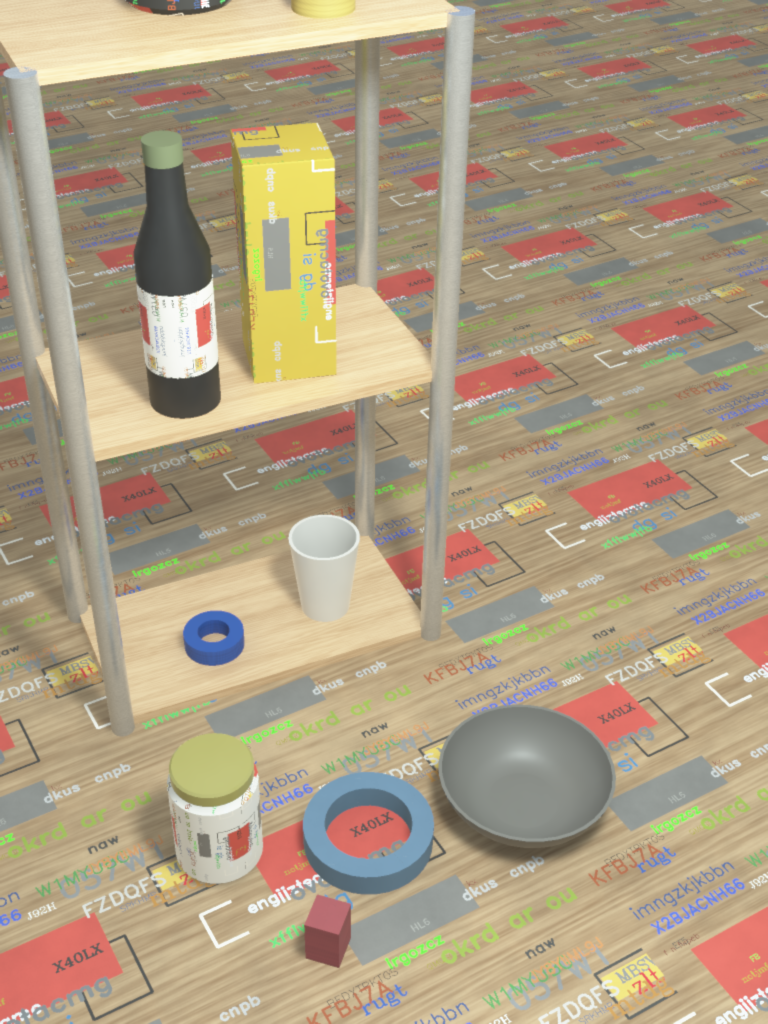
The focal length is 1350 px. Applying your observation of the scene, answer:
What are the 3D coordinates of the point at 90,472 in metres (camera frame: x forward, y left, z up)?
(1.083, 0.235, 0.032)

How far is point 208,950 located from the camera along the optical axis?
1095 mm

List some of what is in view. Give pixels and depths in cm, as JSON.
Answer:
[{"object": "bowl", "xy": [526, 775], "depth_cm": 123.7}, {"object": "cup", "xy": [324, 575], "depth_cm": 133.4}]

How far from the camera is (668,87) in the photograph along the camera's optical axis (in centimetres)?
256.1

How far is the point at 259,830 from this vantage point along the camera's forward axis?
1.141 m

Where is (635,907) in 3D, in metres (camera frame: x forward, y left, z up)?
(1.133, -0.211, -0.331)

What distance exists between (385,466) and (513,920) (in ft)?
2.089

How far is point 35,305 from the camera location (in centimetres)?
116.8

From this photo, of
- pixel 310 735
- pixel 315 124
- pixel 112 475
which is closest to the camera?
pixel 315 124

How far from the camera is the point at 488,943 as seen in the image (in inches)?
43.46

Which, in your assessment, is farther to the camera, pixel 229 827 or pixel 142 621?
pixel 142 621

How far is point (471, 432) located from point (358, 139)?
20.95 inches

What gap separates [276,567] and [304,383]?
0.334 meters

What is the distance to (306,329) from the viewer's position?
1142mm

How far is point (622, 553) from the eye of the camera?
1491 millimetres

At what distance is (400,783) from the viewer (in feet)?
3.945

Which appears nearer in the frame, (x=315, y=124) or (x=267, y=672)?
(x=315, y=124)

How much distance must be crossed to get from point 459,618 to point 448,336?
363 millimetres
